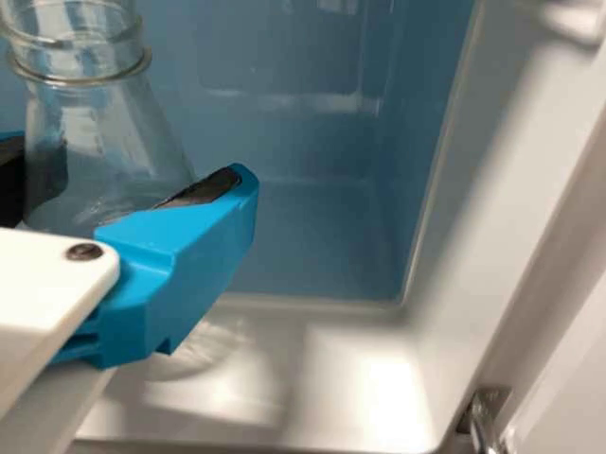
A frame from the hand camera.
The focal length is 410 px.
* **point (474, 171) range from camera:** 14.7 centimetres
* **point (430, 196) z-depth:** 19.0 centimetres
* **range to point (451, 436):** 16.6 centimetres
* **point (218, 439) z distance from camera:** 17.6 centimetres
